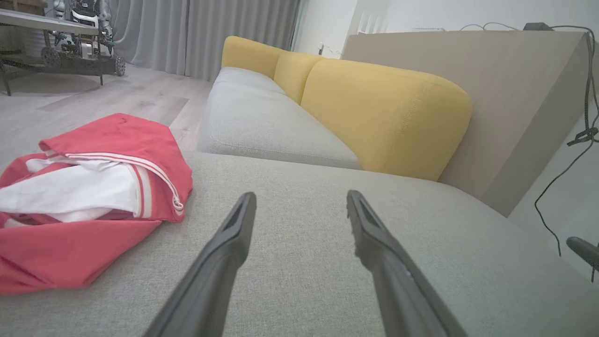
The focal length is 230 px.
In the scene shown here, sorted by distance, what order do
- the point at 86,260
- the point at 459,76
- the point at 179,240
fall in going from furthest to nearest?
the point at 459,76, the point at 179,240, the point at 86,260

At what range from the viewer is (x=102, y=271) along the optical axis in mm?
205

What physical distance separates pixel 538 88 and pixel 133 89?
270.8 cm

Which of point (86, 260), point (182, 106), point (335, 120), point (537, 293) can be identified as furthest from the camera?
point (182, 106)

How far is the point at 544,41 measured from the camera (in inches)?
24.83

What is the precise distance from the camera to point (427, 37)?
106.3 cm

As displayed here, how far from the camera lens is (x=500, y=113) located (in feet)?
2.415

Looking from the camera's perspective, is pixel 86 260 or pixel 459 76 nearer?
pixel 86 260

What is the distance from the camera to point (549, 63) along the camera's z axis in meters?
0.617

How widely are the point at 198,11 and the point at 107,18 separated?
1.221m

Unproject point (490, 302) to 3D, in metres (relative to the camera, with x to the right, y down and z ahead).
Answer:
(0.273, 0.178, 0.314)

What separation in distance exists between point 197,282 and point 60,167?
0.301 m

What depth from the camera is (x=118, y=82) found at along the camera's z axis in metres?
2.159

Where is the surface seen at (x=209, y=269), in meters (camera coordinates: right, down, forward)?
(-0.026, 0.027, 0.066)

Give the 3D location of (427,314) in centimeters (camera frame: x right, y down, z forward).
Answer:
(3.1, 3.3, 5.3)

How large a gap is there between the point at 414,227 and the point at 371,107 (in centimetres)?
61.0

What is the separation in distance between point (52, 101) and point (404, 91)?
6.713 ft

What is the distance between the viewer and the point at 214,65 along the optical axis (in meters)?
3.381

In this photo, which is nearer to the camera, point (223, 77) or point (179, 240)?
point (179, 240)

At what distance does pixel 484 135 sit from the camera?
78.1cm

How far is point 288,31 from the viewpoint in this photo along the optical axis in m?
3.387

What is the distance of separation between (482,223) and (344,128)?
26.74 inches

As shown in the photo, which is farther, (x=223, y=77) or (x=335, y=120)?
(x=223, y=77)
